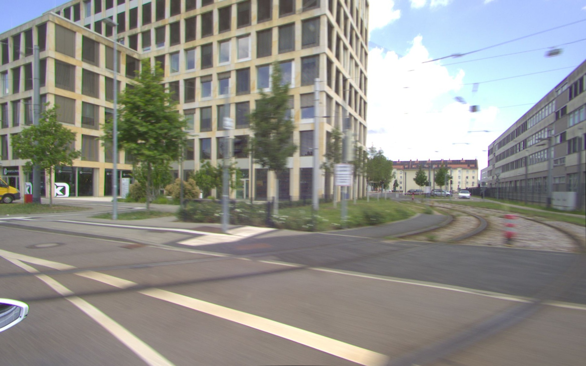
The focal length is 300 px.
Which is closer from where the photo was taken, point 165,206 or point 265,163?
point 265,163

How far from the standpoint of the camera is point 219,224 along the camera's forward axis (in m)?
10.4

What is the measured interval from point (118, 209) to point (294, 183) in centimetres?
1783

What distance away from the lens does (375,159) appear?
35713 mm

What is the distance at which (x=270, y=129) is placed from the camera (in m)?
12.9

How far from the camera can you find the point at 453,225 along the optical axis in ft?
42.4

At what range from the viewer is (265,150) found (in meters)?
13.3

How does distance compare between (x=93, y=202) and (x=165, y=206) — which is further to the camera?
(x=93, y=202)

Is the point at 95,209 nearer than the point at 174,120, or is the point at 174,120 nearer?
the point at 174,120

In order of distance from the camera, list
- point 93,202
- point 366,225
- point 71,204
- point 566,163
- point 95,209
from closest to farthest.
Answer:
1. point 366,225
2. point 95,209
3. point 71,204
4. point 93,202
5. point 566,163

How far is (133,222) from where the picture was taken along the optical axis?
1082cm

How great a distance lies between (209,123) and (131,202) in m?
17.2

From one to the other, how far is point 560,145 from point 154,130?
2293 inches

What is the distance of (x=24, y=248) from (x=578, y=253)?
1301cm

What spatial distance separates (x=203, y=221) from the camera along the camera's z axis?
1111 centimetres

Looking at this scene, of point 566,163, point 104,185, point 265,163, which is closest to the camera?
point 265,163

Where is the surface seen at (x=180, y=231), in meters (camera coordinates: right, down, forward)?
(-3.38, 1.22, 8.96)

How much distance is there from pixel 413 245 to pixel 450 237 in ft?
8.65

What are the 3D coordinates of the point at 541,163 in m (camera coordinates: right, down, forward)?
(45.65, -4.38, 55.16)

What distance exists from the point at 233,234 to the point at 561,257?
26.7ft

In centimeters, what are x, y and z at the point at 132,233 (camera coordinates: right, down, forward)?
(-445, 119, 830)

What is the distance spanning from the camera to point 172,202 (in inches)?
918

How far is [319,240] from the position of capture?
323 inches
